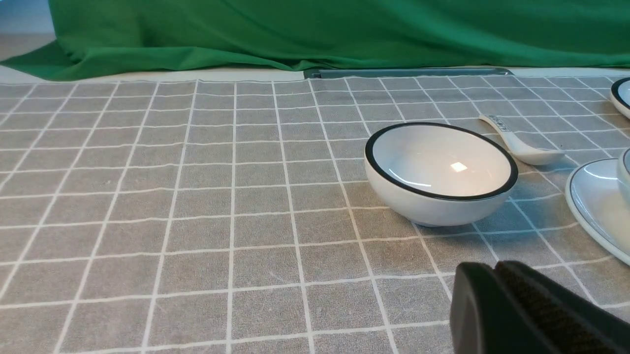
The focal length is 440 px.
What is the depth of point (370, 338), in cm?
26.4
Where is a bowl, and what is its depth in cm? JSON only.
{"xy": [443, 173], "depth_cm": 36.5}
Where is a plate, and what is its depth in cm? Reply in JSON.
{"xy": [600, 209], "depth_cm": 36.3}
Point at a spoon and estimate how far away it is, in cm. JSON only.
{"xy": [534, 156], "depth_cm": 42.0}
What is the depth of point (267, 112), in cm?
49.7
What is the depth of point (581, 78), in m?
0.629
